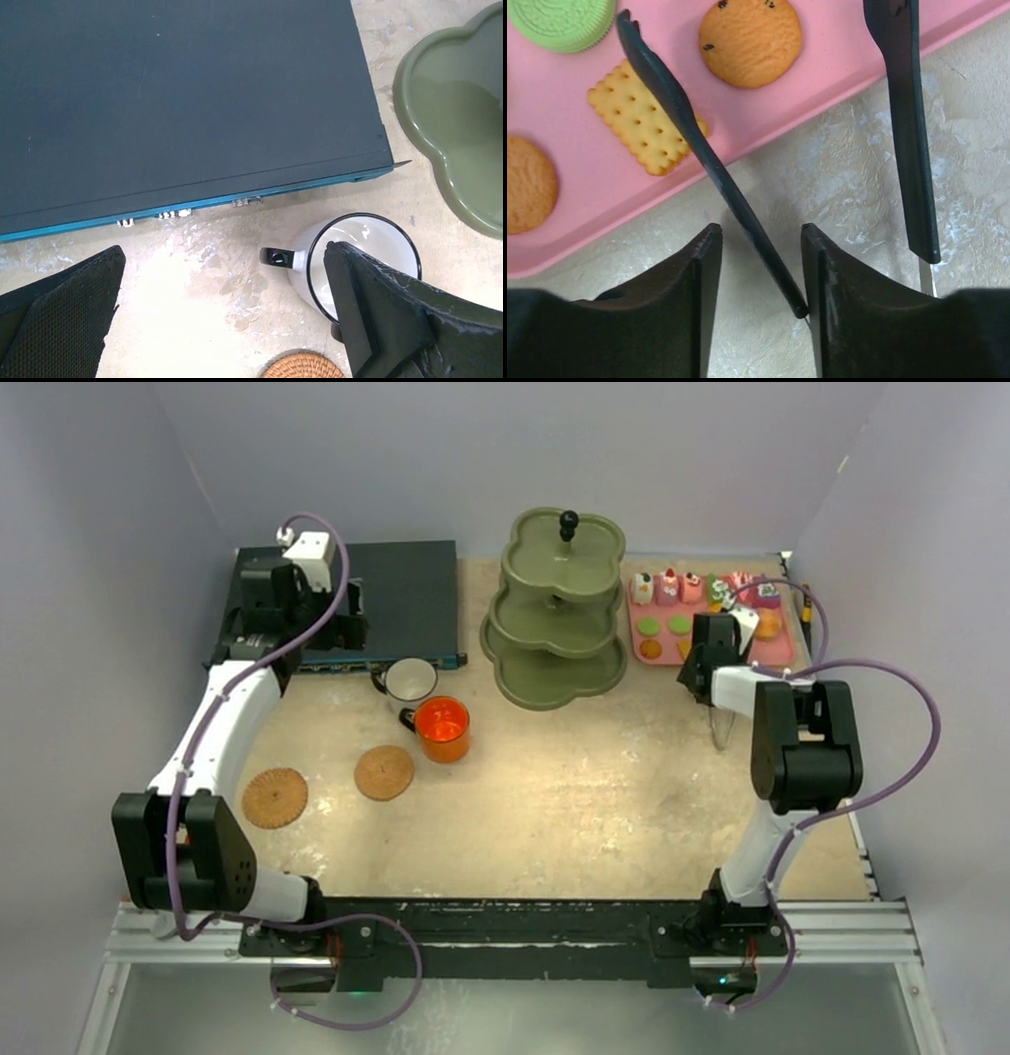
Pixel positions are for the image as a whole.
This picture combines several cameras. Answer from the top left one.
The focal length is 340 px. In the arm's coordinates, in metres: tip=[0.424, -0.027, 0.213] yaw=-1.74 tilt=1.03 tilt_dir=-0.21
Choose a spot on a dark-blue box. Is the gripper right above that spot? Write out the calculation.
Dark-blue box: pixel (130, 103)
Going straight down, the gripper lands at: (227, 255)
Error right in the image ~ -0.091 m
Error up in the image ~ 0.137 m
Image right, in the arm's axes = (cos(yaw), sin(yaw)) = (cos(-1.74), sin(-1.74)) = (-0.168, -0.986)
Image up, in the arm's axes = (-sin(yaw), cos(yaw)) = (0.986, -0.168)
Move = error right * image right + error up * image up = -0.091 * (-0.168, -0.986) + 0.137 * (0.986, -0.168) = (0.150, 0.067) m
New position = tip + move = (0.424, -0.027) + (0.150, 0.067) = (0.574, 0.040) m
Distance to move = sqrt(0.150**2 + 0.067**2) = 0.164 m
Lined up (within 0.02 m)? 0.164 >= 0.02, so no
